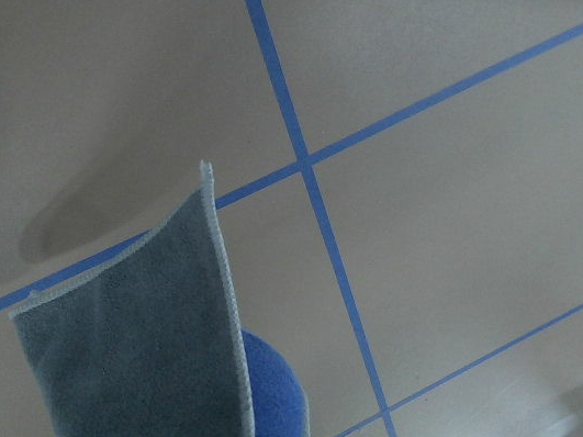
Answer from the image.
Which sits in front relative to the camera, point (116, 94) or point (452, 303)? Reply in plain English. Point (116, 94) is nearer.
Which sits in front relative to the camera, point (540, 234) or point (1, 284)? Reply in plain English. Point (1, 284) is nearer.
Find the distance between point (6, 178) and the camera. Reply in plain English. Estimated at 32.7 centimeters.
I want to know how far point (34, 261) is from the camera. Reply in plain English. About 36.7 centimeters.
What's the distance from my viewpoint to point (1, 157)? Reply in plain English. Estimated at 32.0 centimeters.
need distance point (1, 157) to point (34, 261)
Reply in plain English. It comes to 8.5 centimeters.
